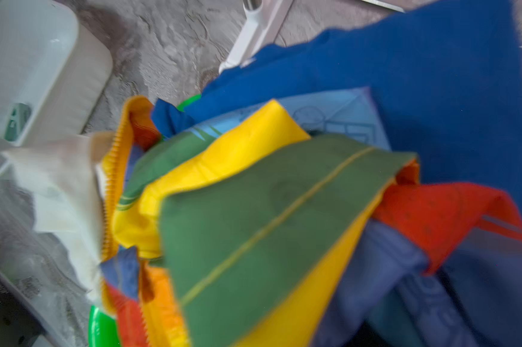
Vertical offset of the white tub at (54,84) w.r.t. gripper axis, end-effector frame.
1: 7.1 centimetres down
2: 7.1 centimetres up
2: 7.1 centimetres up
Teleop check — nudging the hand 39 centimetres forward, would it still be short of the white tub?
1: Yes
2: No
2: No
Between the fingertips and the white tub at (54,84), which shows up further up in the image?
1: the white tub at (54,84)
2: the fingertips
1: the white tub at (54,84)
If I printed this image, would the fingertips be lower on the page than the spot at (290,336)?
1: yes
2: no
2: no
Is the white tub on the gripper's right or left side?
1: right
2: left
2: left
